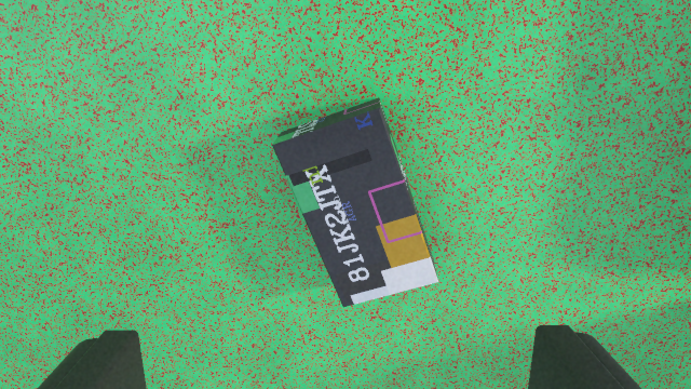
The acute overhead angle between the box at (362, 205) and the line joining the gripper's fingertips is 70°.
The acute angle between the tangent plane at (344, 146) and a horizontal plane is 0°.
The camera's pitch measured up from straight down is 23°.
